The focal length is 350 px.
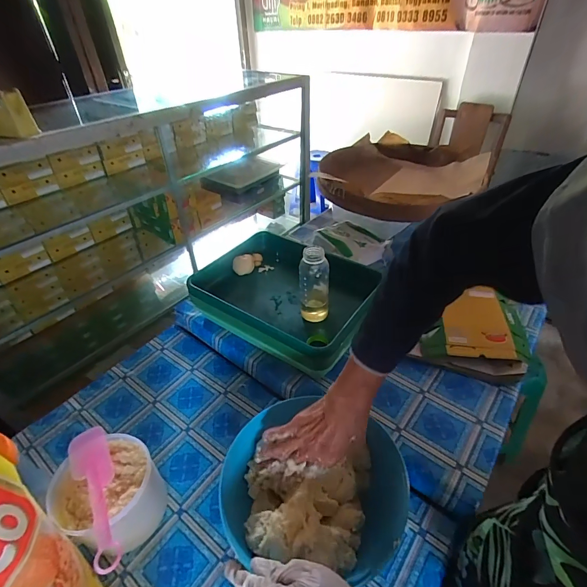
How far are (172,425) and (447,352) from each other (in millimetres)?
527

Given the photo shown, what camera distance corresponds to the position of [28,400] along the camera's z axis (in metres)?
1.193

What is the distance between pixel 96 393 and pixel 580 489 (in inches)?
29.36

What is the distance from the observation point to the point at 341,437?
0.451m

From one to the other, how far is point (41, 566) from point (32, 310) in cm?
110.8

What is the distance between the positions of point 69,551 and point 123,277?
111.9 centimetres

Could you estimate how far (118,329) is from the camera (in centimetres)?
142.2

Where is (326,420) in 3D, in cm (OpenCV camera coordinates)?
(4.3, 16.5, 45.0)

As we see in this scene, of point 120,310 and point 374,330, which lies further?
point 120,310

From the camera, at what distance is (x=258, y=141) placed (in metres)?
1.748

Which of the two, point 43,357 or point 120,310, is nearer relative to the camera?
point 43,357

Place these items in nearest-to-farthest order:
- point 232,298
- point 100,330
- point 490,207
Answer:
point 490,207
point 232,298
point 100,330

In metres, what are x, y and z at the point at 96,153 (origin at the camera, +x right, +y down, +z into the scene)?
(-0.662, -0.470, 1.171)

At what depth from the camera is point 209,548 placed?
484 millimetres

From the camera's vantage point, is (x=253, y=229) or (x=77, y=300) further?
(x=253, y=229)

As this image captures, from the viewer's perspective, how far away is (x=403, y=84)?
2048 millimetres

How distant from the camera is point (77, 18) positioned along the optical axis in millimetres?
1392

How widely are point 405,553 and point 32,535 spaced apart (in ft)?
1.469

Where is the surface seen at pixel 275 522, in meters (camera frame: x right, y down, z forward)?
(-0.022, 0.288, 0.433)

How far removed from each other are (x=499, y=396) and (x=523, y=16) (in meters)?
1.709

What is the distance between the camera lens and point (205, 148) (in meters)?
1.374

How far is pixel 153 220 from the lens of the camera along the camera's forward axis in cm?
126.5

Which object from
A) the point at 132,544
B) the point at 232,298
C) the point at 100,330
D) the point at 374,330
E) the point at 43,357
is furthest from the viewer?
the point at 100,330
